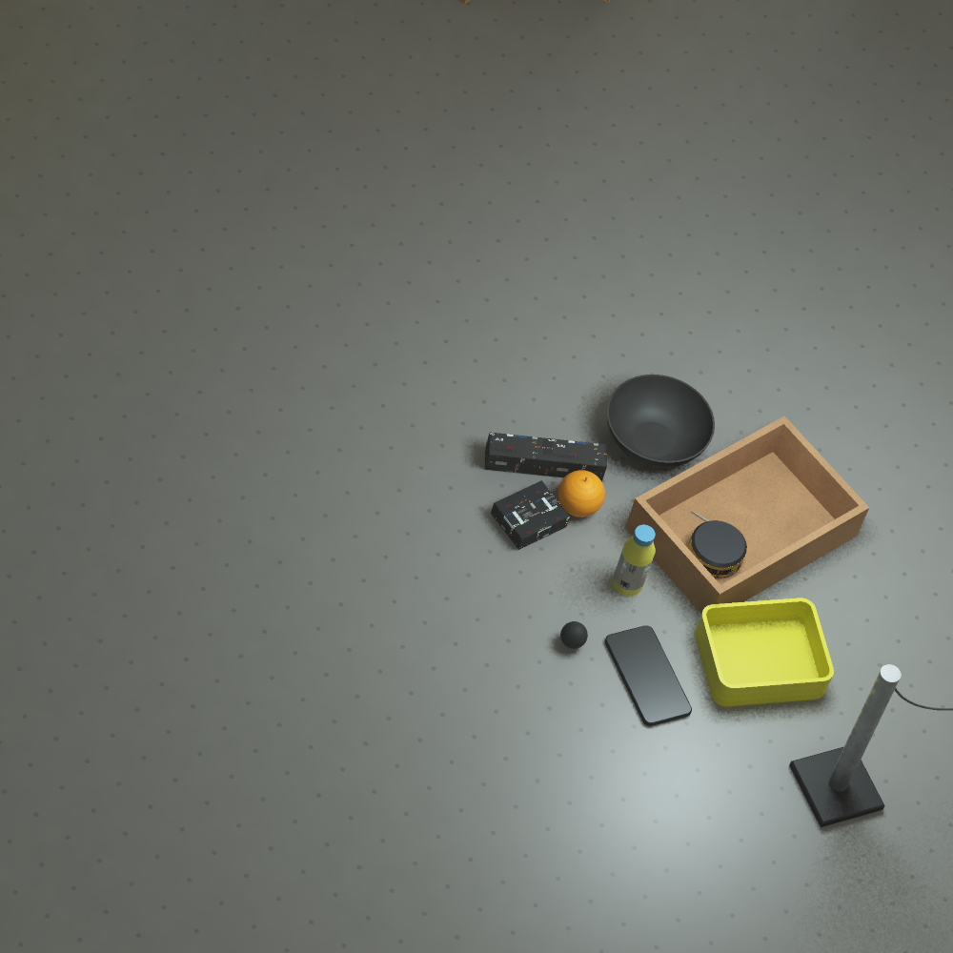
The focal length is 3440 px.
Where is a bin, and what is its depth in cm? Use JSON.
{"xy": [763, 652], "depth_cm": 506.5}
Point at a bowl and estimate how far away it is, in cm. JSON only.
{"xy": [659, 420], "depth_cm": 528.7}
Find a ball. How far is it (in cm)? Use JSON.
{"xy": [574, 635], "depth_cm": 498.8}
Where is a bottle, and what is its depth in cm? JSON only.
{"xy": [635, 561], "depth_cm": 501.9}
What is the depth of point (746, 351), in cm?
540.3
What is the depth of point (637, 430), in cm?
527.0
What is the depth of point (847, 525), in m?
5.16
